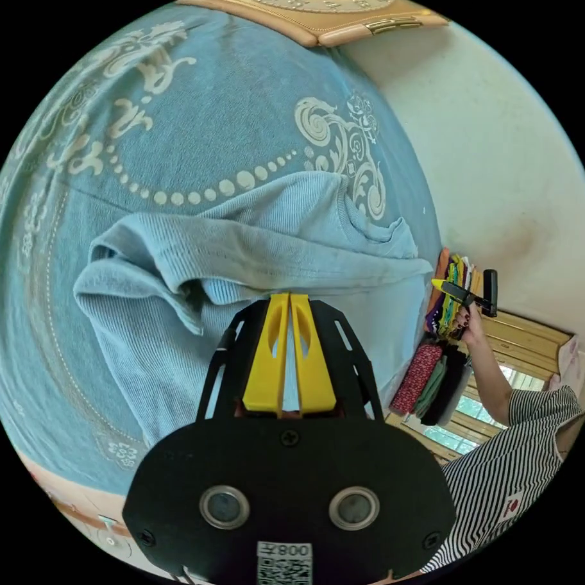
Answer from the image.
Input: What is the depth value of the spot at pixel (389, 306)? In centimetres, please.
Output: 48.1 cm
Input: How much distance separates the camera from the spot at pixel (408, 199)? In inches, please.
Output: 20.6 in
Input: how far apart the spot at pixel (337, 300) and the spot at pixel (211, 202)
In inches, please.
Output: 10.3 in
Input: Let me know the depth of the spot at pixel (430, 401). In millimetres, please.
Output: 897 mm
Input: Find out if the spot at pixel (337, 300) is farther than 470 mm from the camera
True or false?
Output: false
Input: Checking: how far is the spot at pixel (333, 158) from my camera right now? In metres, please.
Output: 0.288 m
